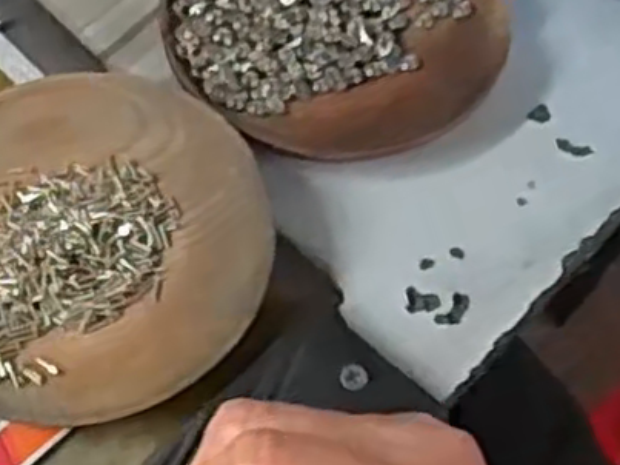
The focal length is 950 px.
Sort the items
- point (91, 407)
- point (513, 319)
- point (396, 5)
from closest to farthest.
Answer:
point (91, 407) → point (513, 319) → point (396, 5)

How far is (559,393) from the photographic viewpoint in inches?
18.74

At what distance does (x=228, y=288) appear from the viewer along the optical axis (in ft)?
0.922

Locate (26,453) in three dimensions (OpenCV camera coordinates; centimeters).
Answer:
(-8.0, 6.3, 26.5)

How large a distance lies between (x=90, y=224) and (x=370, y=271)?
88 mm

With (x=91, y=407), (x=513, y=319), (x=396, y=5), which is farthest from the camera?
(x=396, y=5)

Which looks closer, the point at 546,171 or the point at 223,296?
the point at 223,296

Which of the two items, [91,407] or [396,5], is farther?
[396,5]

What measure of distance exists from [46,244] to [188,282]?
0.044 m

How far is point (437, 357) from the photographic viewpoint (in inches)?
11.53

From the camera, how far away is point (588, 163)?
0.329 m

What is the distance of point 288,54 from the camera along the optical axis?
32.5 cm

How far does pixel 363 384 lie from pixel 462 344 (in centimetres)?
3.8

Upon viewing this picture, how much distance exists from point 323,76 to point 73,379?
0.133m

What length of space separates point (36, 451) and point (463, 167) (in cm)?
16.3

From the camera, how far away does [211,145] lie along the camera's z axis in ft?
0.995

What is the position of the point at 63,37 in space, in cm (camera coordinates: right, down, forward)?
(-9.0, -7.2, 33.9)

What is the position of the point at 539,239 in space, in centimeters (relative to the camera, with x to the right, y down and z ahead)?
(7.1, 0.2, 31.3)

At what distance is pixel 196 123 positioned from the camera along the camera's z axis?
0.306m

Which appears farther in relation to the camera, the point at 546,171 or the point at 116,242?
the point at 546,171

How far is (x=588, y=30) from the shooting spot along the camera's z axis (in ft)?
1.169

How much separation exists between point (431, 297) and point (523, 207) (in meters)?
0.045

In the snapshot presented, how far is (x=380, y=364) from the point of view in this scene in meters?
0.283
